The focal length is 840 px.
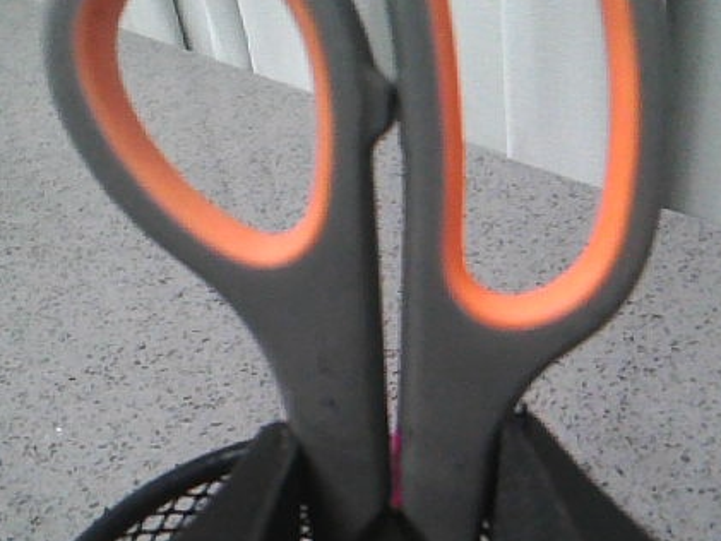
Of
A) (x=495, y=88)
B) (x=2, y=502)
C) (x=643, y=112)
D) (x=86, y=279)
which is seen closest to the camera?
(x=643, y=112)

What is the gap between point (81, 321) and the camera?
1.133 feet

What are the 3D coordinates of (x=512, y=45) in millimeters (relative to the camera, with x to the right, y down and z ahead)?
(69, -101, 373)

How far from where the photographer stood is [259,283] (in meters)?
0.09

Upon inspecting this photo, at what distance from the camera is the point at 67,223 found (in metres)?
0.41

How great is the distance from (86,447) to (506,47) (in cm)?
24.2

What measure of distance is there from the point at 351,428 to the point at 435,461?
10mm

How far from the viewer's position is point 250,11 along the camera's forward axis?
1.632 feet

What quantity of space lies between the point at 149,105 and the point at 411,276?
1.460ft

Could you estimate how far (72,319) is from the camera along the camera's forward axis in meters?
0.35

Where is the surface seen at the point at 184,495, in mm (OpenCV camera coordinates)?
(-31, 40, 152)

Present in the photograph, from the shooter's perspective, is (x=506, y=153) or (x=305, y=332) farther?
(x=506, y=153)

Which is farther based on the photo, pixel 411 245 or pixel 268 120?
pixel 268 120

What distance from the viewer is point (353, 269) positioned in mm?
86

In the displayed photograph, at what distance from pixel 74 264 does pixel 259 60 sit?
199 millimetres

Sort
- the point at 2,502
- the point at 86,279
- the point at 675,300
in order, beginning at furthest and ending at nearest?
1. the point at 86,279
2. the point at 675,300
3. the point at 2,502

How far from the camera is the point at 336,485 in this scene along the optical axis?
95mm

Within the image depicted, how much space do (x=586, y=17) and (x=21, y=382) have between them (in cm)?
26.4

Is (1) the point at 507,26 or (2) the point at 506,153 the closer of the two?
(1) the point at 507,26

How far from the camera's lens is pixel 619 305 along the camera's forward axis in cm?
8.7

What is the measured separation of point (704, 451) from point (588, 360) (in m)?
0.05

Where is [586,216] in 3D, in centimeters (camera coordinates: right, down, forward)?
(10.0, -2.4, 36.6)

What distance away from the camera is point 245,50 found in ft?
1.72
